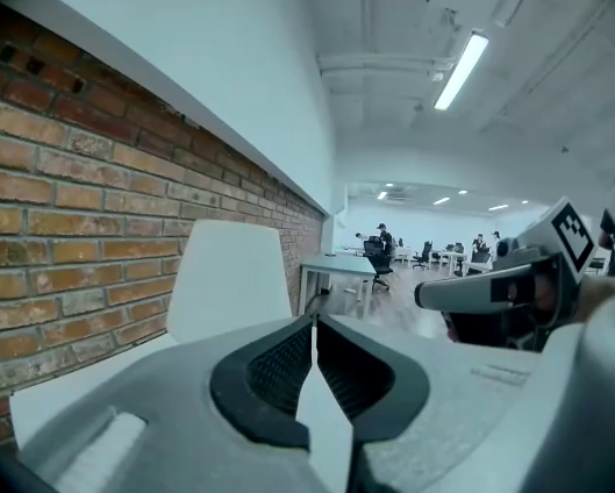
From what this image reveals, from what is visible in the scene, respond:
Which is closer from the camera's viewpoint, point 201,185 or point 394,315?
point 201,185

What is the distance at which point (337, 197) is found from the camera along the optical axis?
2.90 metres

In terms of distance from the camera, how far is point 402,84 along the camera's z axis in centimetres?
146.5

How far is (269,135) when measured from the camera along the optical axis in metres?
0.71

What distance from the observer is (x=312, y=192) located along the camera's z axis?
155.4 cm

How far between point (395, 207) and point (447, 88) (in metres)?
4.17

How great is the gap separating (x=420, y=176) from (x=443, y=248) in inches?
145.40

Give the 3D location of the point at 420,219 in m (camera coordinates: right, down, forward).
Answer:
(3.631, -0.839, 4.948)

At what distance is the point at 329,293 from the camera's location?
126.18 inches

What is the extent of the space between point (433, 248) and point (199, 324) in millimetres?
6362

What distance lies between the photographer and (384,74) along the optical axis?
118.9 cm

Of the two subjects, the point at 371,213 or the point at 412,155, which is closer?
the point at 412,155

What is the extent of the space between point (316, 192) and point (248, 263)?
1615 millimetres

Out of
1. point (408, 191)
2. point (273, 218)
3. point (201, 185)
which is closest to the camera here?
point (201, 185)

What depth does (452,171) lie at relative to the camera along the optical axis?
7.600 feet

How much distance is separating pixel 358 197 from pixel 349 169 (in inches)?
95.73

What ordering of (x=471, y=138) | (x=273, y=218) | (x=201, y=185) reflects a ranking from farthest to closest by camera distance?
(x=471, y=138)
(x=273, y=218)
(x=201, y=185)

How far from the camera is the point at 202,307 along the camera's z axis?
0.21 meters

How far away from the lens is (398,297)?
10.211 feet

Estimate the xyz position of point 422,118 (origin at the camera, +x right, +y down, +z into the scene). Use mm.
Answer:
(2079, -2327, 2311)

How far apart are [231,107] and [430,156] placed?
3283mm

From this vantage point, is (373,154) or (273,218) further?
(373,154)

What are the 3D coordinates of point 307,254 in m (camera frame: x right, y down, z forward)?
(-0.001, 0.096, 2.187)
